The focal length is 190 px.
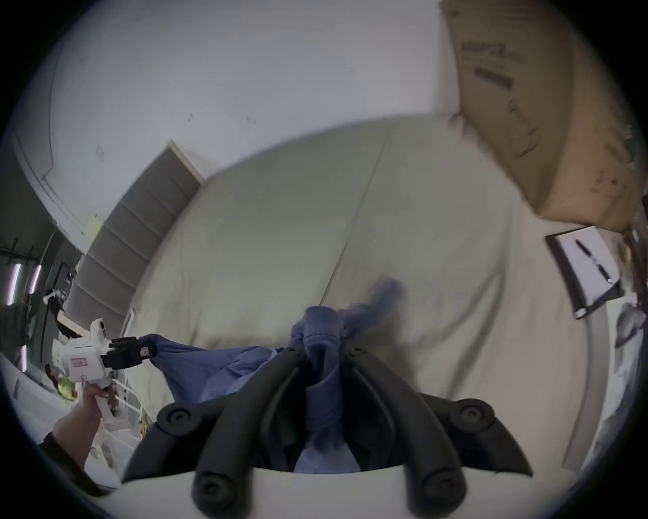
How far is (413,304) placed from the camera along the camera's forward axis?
24.2 centimetres

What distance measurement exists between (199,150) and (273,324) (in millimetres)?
1195

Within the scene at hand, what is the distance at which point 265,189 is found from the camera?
0.575 metres

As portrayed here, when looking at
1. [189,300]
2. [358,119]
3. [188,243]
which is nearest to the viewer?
[189,300]

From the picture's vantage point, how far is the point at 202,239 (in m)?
0.569

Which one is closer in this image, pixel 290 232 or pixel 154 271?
pixel 290 232

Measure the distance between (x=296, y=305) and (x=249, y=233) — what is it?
0.263m

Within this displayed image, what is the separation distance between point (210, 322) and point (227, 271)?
0.127 meters

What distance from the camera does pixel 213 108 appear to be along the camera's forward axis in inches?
26.08

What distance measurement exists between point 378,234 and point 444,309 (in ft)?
0.544

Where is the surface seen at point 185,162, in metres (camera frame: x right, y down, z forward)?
(-0.907, -0.641, 0.943)

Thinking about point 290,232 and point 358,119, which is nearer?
point 290,232

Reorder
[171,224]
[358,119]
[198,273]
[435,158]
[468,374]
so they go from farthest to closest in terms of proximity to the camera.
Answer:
[171,224], [358,119], [198,273], [435,158], [468,374]

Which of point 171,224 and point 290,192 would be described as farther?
point 171,224

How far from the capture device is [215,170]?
1030 mm

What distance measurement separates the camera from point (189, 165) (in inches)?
38.11

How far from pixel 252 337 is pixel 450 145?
0.664 m

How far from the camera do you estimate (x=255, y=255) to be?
411mm

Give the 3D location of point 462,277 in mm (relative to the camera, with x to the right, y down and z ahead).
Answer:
(202, 26, 231)

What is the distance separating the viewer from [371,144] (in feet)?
1.676

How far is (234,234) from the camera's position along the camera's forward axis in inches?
19.50

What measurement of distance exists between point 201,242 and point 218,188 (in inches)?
15.84

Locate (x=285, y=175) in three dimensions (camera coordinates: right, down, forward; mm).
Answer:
(-125, -274, 578)
